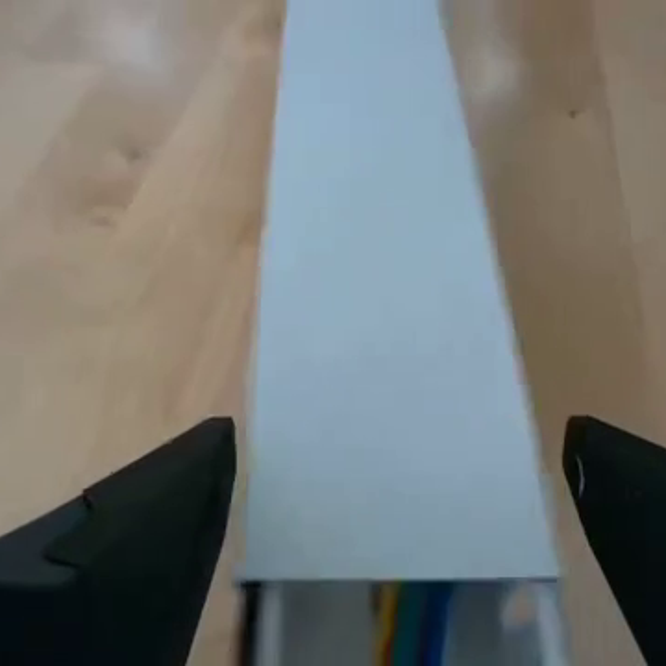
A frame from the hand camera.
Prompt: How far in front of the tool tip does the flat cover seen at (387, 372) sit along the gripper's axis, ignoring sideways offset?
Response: Roughly 5 mm ahead of the tips.

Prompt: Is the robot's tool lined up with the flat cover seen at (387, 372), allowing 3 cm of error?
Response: yes

